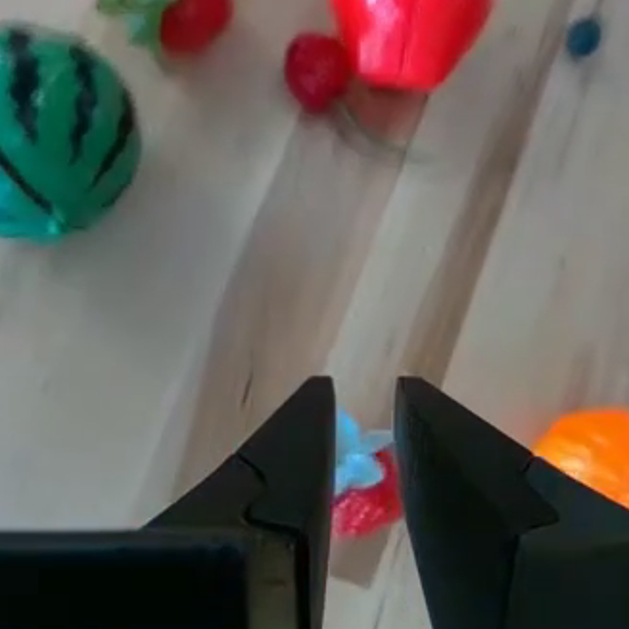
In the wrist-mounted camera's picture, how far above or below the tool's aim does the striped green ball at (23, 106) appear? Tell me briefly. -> You need 48 millimetres up.
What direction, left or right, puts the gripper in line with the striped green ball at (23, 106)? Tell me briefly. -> Left, as far as I can tell.
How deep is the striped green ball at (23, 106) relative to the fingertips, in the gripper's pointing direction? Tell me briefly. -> 66 millimetres along the approach axis.
